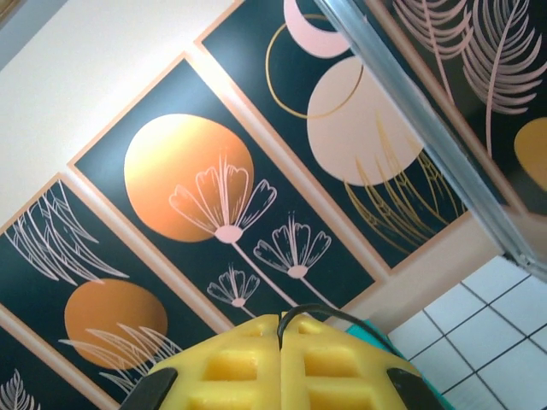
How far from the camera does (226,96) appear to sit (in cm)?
64.9

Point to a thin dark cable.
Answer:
(339, 314)

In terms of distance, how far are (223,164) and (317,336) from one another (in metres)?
0.624

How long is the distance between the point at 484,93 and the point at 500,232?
0.363 meters

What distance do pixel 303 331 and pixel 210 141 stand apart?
62.3 cm

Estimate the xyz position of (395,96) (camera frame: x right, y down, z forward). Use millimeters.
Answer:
(235, -217, 647)

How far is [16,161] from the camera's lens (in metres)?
0.668

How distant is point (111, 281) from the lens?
730 mm

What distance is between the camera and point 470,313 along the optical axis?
0.648m

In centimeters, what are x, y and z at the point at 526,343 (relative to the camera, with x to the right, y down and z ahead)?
(40.3, 21.5, 53.1)

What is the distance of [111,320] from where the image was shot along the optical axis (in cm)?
75.1

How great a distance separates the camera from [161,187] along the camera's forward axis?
27.02 inches

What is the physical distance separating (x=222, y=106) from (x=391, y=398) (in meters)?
0.652

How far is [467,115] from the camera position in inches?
21.30

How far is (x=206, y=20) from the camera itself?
0.617m

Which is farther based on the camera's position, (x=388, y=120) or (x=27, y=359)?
(x=27, y=359)

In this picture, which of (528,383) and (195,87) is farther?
(195,87)

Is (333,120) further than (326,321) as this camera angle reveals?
No
